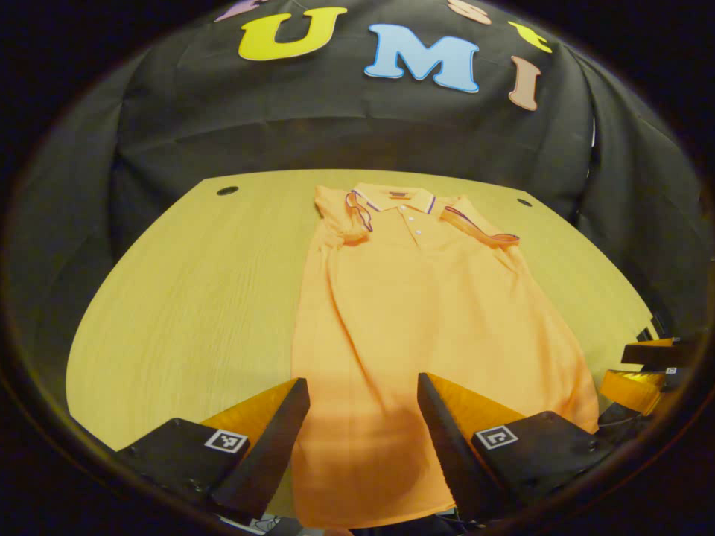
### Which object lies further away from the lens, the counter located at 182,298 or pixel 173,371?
The counter located at 182,298

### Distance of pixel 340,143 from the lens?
64.5 cm

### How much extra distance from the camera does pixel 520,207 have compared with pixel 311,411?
42.0 cm

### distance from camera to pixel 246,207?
44.2 cm

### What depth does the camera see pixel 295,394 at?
11.6 cm

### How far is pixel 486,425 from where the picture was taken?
7.1 cm

